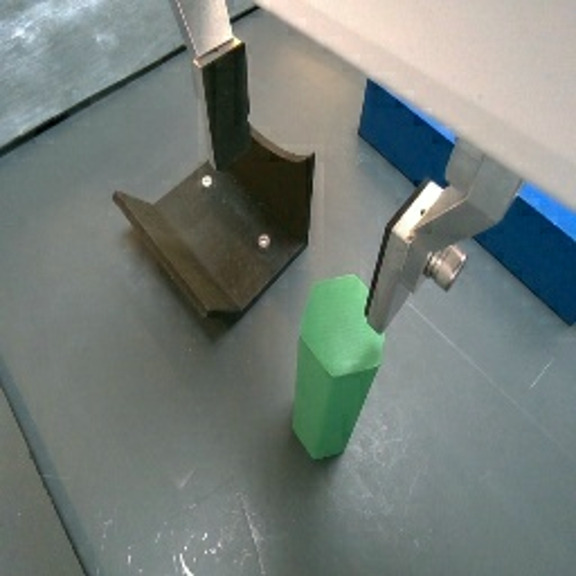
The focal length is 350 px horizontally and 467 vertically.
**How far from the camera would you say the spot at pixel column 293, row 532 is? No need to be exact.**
21 cm.

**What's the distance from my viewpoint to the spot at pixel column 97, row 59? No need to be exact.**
39 cm.

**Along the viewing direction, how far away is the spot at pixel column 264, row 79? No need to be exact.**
41 cm.

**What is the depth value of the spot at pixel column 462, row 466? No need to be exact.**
23 cm.

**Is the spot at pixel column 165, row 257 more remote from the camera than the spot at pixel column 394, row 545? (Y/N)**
Y.

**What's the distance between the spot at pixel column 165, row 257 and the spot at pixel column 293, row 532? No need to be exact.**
16 cm.

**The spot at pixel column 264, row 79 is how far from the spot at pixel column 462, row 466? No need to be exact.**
35 cm.

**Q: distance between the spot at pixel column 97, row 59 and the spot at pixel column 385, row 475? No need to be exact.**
42 cm.

